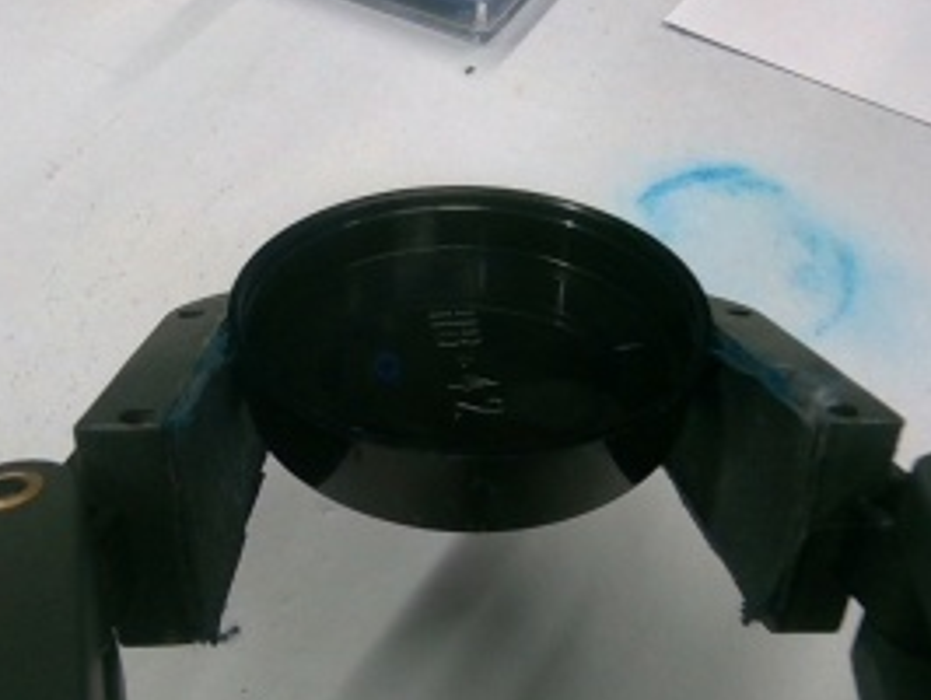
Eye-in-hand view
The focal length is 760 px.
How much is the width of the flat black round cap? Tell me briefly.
Around 4.9 centimeters, I'd say.
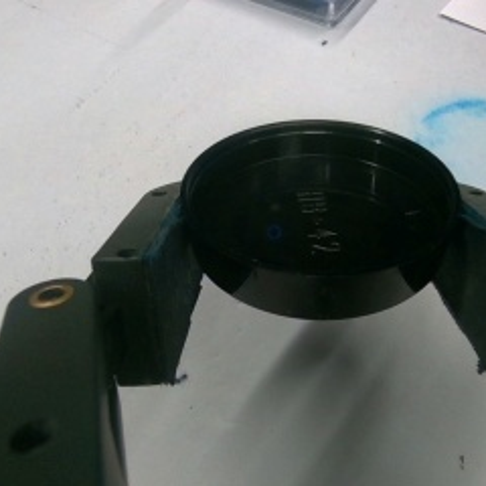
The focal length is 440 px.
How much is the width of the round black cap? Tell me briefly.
Around 4.9 centimeters, I'd say.
